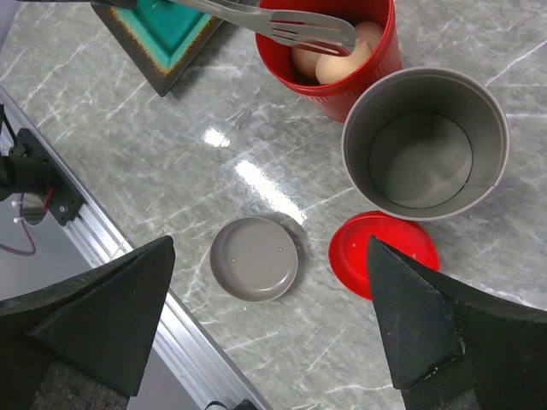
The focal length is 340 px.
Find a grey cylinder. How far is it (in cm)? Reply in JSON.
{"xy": [426, 134], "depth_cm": 35.9}
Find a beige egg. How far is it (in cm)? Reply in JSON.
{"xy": [331, 68], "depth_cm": 27.7}
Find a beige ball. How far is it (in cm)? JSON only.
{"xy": [369, 30], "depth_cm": 33.0}
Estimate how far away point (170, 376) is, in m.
0.512
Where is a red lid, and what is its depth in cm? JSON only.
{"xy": [407, 237], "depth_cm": 34.8}
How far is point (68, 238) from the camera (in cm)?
58.6
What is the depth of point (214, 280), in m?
0.476
